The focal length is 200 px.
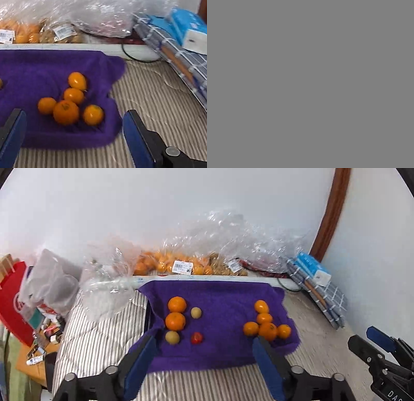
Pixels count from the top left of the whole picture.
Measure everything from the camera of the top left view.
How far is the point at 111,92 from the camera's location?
1.307 feet

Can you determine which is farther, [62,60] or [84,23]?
[84,23]

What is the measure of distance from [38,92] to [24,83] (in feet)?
0.136

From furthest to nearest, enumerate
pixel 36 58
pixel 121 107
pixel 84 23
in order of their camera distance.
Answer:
1. pixel 84 23
2. pixel 36 58
3. pixel 121 107

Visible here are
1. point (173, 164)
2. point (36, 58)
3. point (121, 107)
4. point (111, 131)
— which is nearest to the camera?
point (173, 164)

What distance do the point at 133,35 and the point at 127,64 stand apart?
88 millimetres

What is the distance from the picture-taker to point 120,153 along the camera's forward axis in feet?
1.007

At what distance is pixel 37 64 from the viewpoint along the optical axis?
16.38 inches

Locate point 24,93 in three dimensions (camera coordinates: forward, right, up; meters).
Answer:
(0.364, -0.156, -0.021)

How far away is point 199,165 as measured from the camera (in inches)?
3.05

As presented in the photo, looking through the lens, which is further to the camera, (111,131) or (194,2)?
(194,2)

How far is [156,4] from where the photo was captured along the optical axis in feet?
1.712

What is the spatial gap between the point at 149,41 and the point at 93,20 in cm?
14.8

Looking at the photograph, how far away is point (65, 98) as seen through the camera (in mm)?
346

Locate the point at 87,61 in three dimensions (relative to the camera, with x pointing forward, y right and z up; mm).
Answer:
(414, -34, 47)

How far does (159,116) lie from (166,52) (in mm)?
145

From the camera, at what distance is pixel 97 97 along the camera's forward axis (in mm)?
366

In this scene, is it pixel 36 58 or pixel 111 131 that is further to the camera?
pixel 36 58

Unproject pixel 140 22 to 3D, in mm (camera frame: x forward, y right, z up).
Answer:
(451, 92, 146)

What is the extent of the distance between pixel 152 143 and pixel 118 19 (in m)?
0.423

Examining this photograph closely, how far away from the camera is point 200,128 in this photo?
34.8cm

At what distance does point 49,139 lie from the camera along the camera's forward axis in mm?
281

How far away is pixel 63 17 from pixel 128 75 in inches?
8.54
